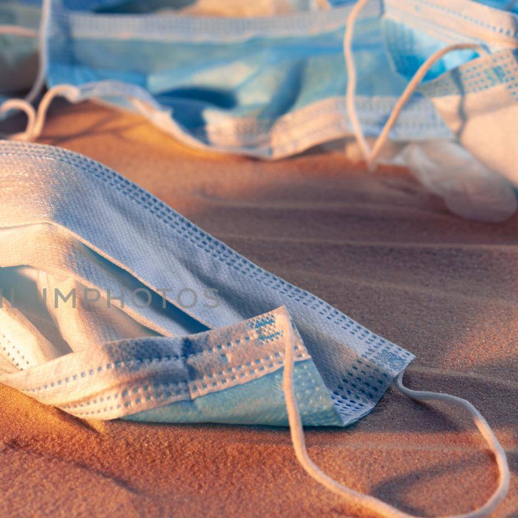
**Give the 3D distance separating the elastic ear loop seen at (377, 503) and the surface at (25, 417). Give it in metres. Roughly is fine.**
0.09 metres

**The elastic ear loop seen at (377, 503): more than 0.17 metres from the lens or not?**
yep

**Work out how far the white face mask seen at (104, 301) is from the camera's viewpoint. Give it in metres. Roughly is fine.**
0.32 metres

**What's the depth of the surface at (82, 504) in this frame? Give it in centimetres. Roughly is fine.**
28 centimetres

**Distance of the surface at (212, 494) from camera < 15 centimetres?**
nope

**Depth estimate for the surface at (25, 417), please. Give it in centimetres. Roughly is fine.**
31 centimetres

